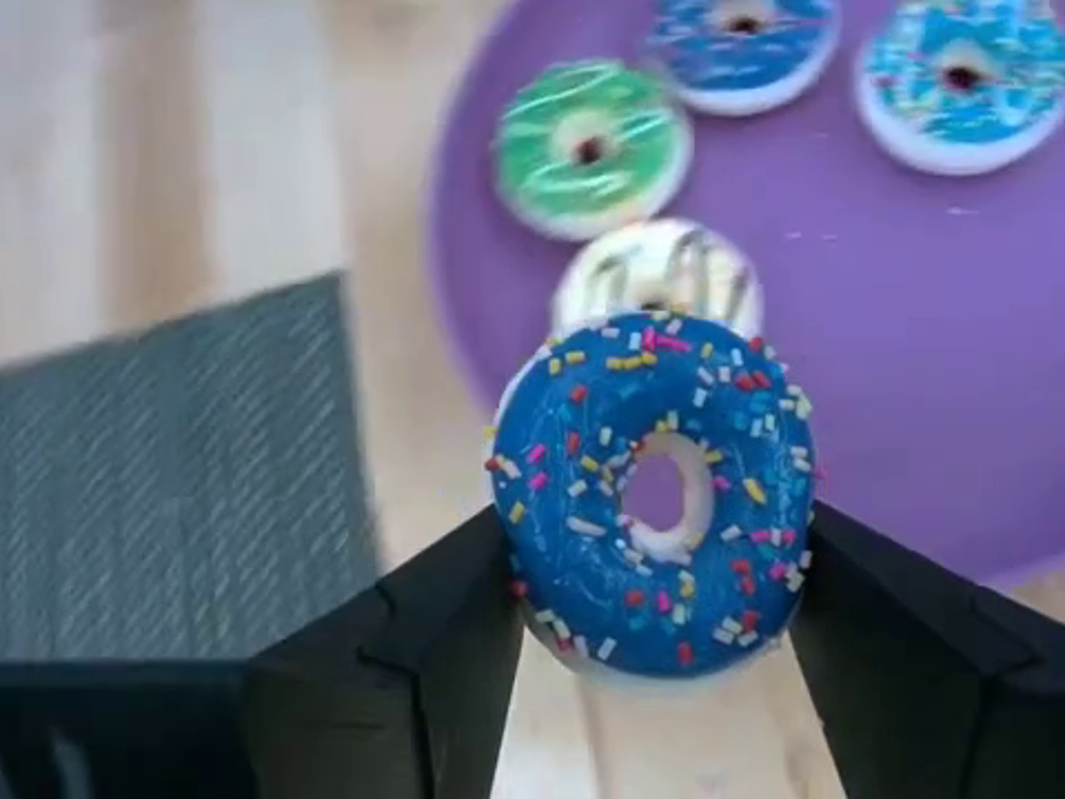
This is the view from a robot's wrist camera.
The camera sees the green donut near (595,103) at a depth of 7.1 inches.
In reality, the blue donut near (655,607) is 1.5 inches wide.
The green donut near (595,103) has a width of 1.9 inches.
